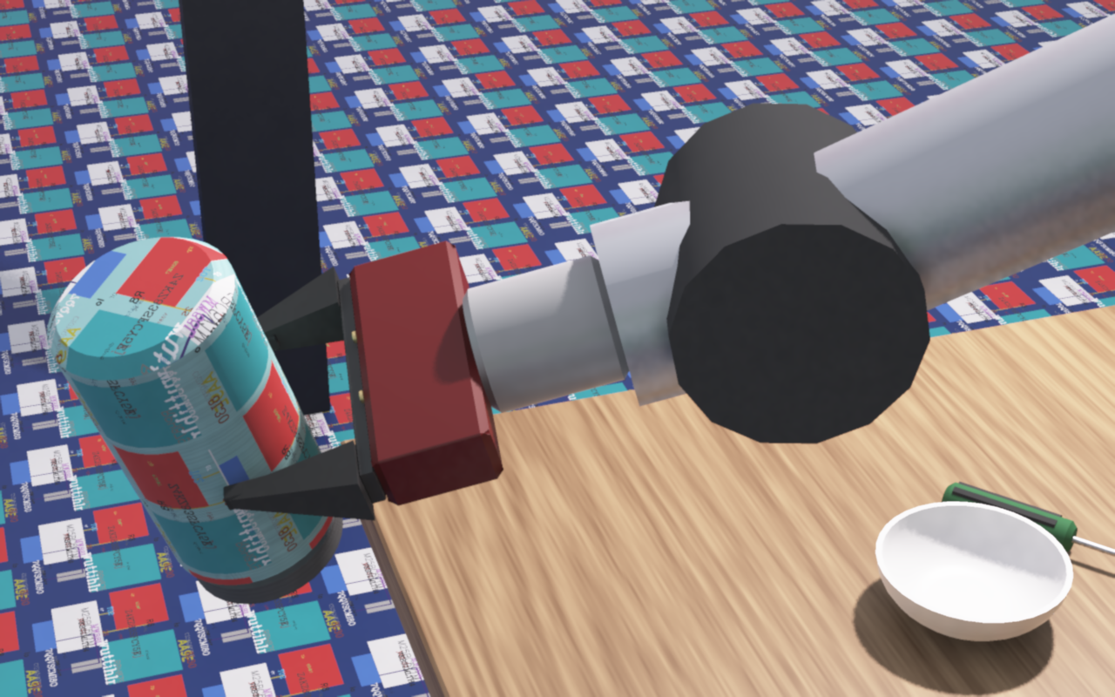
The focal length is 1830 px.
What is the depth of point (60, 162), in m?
3.054
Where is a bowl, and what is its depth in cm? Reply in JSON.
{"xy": [973, 570], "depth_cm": 101.0}
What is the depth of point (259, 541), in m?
0.740
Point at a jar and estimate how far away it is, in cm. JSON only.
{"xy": [192, 410], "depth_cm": 68.3}
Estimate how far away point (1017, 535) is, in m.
1.007
